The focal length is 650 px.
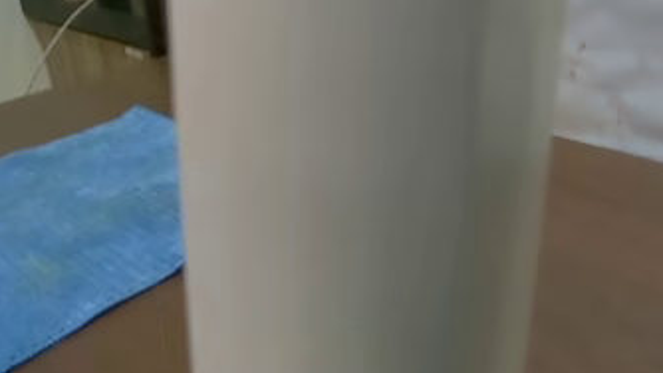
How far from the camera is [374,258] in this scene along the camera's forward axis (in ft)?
0.187

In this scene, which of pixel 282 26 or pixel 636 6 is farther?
pixel 636 6

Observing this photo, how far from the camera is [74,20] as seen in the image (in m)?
1.338

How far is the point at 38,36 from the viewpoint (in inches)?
61.62

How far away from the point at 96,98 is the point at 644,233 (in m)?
0.597

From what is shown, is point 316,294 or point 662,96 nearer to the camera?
point 316,294

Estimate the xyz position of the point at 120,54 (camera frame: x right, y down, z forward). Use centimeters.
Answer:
(-39.2, -24.6, 120.0)

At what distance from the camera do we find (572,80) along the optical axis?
0.511m

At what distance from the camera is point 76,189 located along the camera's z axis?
53.2 centimetres

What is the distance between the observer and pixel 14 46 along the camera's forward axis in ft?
5.102

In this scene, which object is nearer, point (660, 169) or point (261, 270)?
point (261, 270)

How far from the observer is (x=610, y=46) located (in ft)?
1.564

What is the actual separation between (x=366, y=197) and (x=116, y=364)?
32.8cm

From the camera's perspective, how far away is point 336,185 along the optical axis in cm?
5.5

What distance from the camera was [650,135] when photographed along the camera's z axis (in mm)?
477

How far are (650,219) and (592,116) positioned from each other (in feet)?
0.402

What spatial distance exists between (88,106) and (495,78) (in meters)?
0.739

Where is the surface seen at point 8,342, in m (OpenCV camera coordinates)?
(-0.178, 0.086, 0.369)

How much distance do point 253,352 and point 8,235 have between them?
47.2 cm

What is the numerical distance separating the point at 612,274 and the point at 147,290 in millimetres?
273

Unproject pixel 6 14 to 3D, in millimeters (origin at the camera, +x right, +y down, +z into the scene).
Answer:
(-769, -408, 1525)
